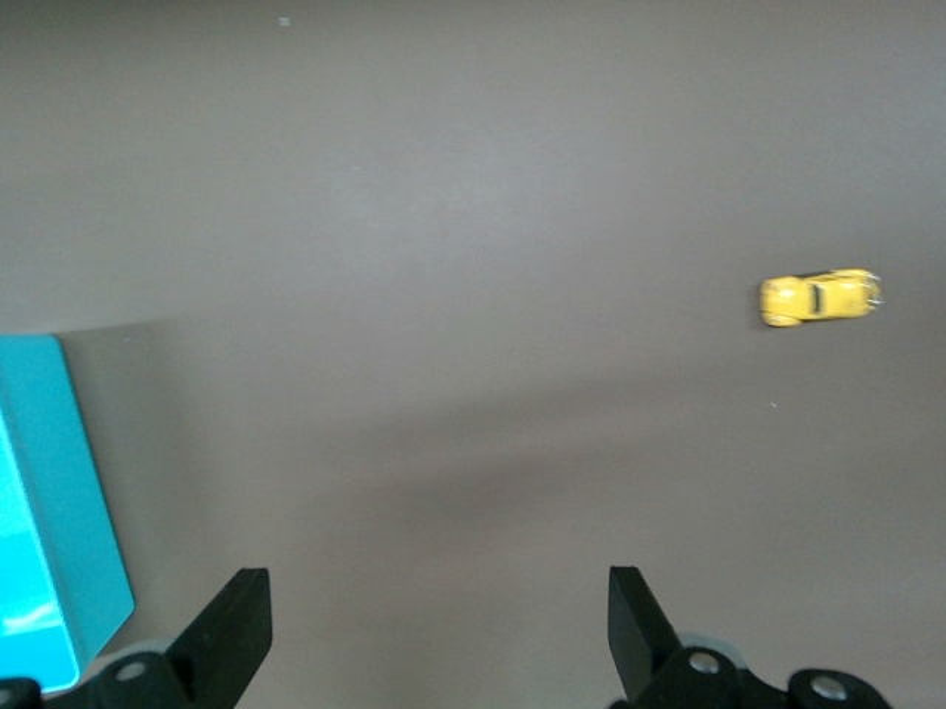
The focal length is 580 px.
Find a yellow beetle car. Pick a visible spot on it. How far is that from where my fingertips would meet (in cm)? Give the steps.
Where the fingertips would meet: at (441, 577), depth ≈ 16.4 cm
Yellow beetle car: at (846, 291), depth ≈ 53.9 cm
Forward = object depth − fingertip depth = 53.9 − 16.4 = 37.5 cm
Right of the fingertips ≈ 36.0 cm
Down from the fingertips ≈ -12.8 cm
Straight-line distance = √(forward² + right² + down²) = √(37.5² + 36.0² + (-12.8)²) = 53.5 cm
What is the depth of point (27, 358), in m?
0.51
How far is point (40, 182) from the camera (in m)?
0.54
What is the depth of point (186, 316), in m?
0.56
